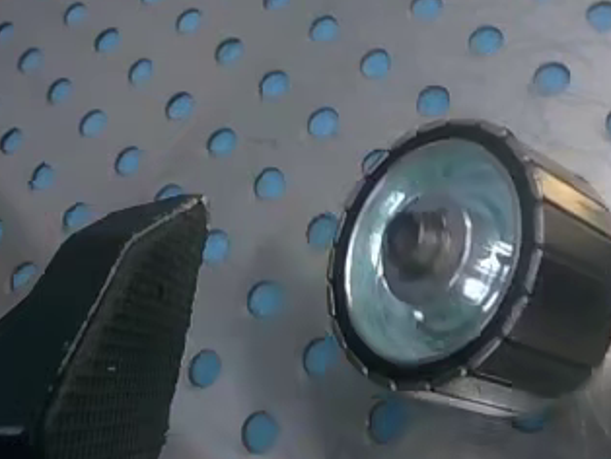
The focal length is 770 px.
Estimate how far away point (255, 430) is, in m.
0.123
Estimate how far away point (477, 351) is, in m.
0.089
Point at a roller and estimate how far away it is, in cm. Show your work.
Pixel: (475, 265)
Opposite edges: (439, 401), (521, 143)
Apparent size = √((521 − 439)² + (401 − 143)²) = 271 px
Real size ≈ 3.3 cm
Depth = focal length × real size / apparent size = 770 × 3.3 / 271 = 9.4 cm
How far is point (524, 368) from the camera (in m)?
0.094
